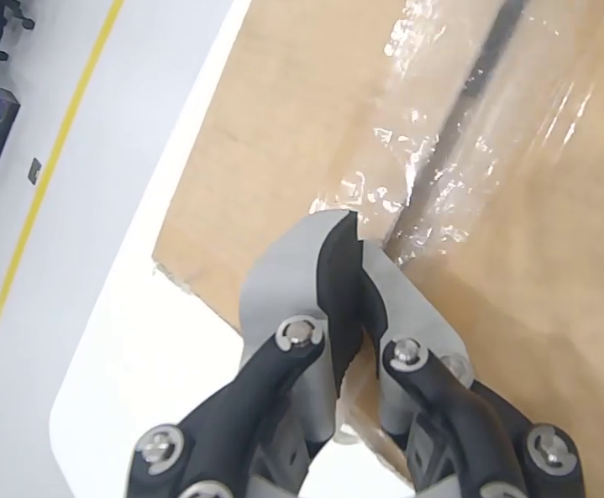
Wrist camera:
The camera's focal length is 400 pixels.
Q1. How far away from the viewer does pixel (480, 215) sit in millimeters? Number only.
A1. 116

Q2. please estimate depth for pixel (350, 457)
Measure in millimeters. Number only.
A2. 313

Q3. What depth does the camera see pixel (328, 150) at in millimeters? Number only.
A3. 155

Q4. Need depth of pixel (520, 99) from the camera. Measure in millimeters. Number only.
A4. 111

Q5. Give me the range from the camera to pixel (210, 210). Measure in millimeters. Number only.
A5. 193

